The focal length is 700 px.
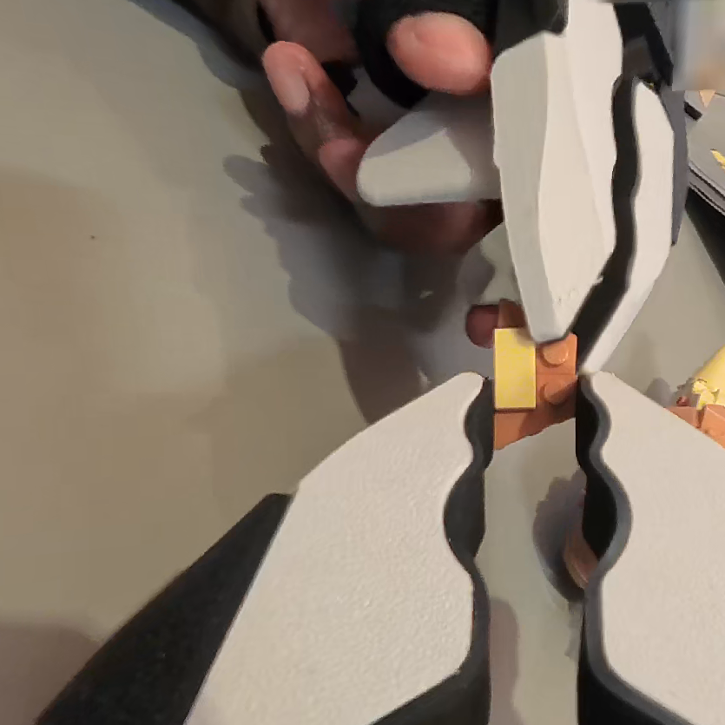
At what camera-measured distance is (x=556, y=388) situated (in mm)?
130

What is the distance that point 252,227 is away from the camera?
23.6 centimetres

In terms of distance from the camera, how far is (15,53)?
249 mm

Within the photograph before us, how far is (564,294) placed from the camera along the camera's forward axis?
0.425 feet

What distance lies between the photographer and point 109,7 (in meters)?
0.274

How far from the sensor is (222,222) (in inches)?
9.21

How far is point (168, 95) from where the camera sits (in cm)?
25.8

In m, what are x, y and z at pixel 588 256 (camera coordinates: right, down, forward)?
(0.045, -0.020, 0.132)

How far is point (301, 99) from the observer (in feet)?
0.689

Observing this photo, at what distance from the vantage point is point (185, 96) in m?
0.260
